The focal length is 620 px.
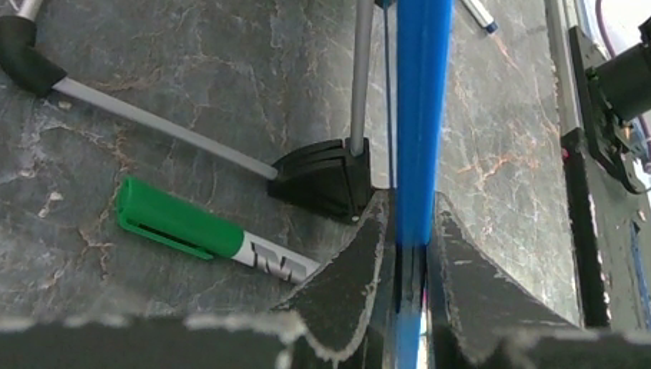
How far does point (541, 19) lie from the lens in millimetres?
585

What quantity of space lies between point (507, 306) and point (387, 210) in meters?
0.047

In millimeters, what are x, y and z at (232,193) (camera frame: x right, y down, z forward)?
(-33, 3, 236)

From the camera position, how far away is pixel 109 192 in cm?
20.4

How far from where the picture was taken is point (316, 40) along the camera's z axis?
31.1 centimetres

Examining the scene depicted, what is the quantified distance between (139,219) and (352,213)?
0.090 metres

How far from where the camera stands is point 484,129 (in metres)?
0.393

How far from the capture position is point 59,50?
0.698 feet

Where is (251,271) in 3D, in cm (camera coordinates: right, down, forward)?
(-2.5, 3.0, 22.6)

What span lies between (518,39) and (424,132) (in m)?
0.473

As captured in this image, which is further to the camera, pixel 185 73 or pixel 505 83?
pixel 505 83

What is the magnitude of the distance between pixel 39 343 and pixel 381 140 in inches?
10.95

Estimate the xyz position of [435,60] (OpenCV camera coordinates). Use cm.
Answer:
(1.4, -1.5, 7.5)

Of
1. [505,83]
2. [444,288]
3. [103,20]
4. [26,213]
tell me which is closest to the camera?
[444,288]

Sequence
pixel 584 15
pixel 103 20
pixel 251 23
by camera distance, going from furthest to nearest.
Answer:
pixel 584 15, pixel 251 23, pixel 103 20

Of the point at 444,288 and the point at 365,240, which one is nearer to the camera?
the point at 444,288

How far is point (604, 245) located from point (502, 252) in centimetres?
14.5

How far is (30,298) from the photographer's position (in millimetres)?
177

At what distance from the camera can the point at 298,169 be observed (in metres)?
0.241

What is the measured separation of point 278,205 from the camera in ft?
0.814

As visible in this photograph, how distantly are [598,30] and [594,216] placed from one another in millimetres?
371

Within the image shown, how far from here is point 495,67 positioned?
17.71 inches

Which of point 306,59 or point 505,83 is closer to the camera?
point 306,59
